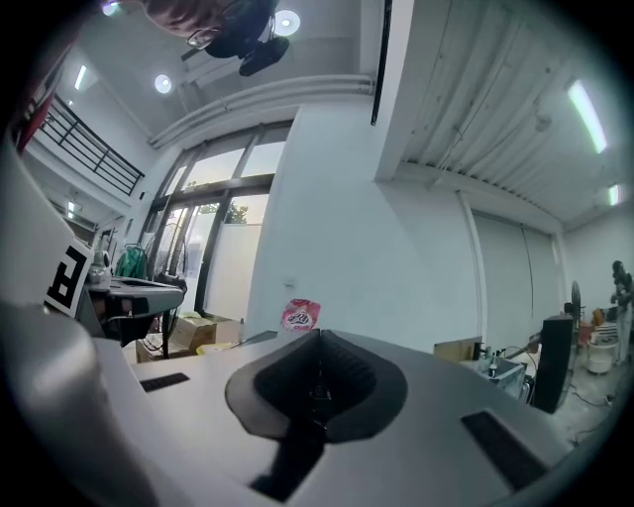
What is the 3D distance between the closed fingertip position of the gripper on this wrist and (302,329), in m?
0.776

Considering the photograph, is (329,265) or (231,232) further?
(231,232)

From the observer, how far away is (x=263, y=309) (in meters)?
1.318

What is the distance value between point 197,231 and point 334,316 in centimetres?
248.0

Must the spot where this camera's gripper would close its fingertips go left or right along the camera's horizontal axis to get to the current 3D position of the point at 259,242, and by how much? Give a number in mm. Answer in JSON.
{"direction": "left", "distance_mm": 634}

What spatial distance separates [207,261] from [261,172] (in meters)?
1.647

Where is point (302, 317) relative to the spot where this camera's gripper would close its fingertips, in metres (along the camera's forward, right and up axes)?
(0.737, -0.096, -0.317)

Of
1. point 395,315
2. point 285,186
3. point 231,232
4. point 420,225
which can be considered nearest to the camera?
point 395,315

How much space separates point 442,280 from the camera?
1.272 meters

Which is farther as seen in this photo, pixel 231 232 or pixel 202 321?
pixel 231 232

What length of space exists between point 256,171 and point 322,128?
1.316m

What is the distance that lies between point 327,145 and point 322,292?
1977 mm

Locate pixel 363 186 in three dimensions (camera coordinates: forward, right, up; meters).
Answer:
(1.597, 0.498, 0.792)

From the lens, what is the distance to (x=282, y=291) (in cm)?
135.3

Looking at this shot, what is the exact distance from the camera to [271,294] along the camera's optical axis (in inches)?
53.13

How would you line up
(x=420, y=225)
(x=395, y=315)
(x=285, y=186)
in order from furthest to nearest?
1. (x=285, y=186)
2. (x=420, y=225)
3. (x=395, y=315)

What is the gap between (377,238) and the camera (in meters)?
1.429

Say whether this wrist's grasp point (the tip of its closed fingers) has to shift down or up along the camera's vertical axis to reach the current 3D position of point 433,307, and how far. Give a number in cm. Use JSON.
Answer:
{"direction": "down", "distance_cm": 46.1}

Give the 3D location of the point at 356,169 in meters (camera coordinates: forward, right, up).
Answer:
(1.671, 0.447, 1.057)

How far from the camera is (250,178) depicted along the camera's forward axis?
211.4 cm

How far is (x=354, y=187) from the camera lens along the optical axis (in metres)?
1.600

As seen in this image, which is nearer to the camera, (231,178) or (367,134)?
(367,134)

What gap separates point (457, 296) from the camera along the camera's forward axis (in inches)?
47.85

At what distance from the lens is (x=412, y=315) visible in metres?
1.215

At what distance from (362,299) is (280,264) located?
83.1 cm

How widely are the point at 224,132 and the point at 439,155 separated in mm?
4633

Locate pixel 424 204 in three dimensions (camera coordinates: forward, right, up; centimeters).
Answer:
(149.3, 122.6, 59.6)
